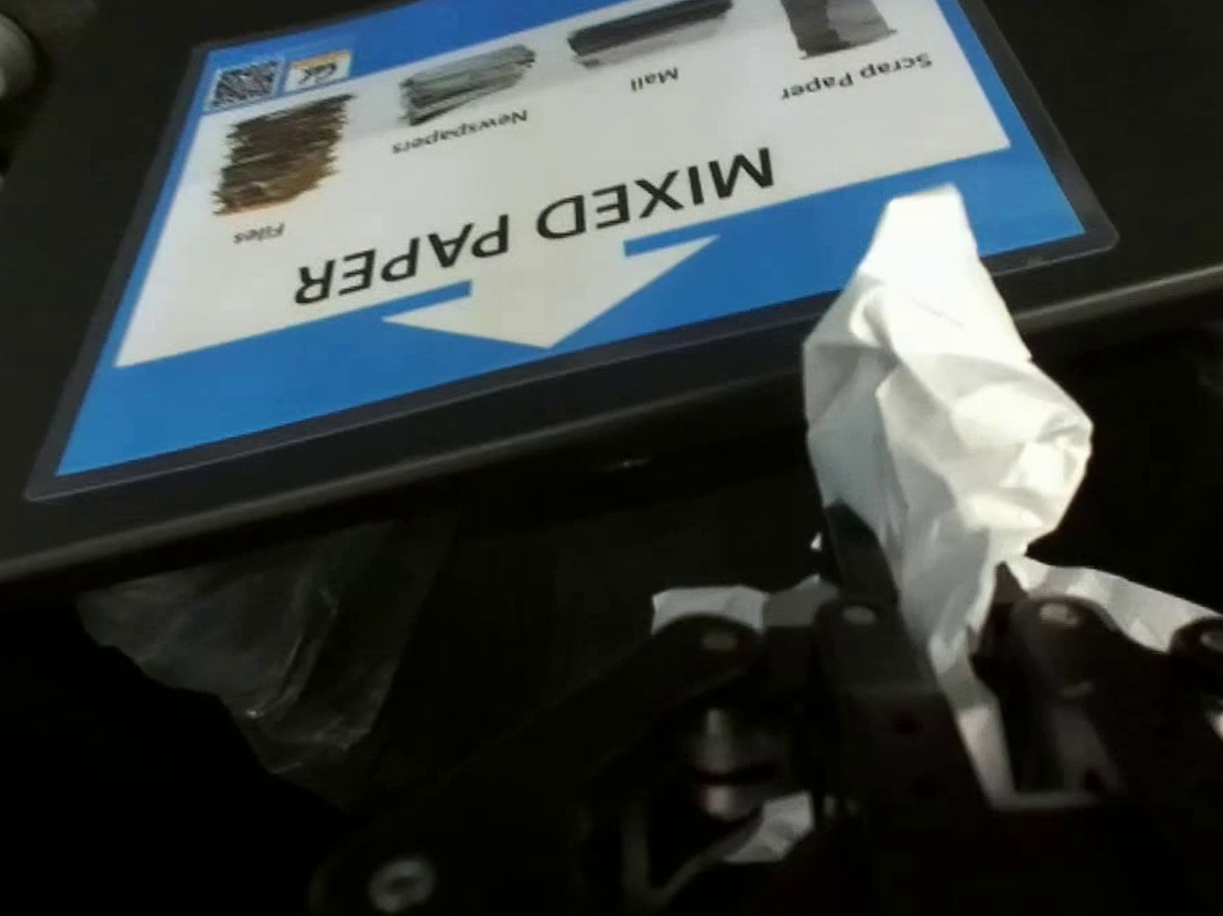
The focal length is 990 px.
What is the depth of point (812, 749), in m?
0.123
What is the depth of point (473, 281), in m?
0.283
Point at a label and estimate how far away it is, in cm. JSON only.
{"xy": [510, 174], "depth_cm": 31.1}
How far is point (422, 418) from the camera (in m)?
0.257
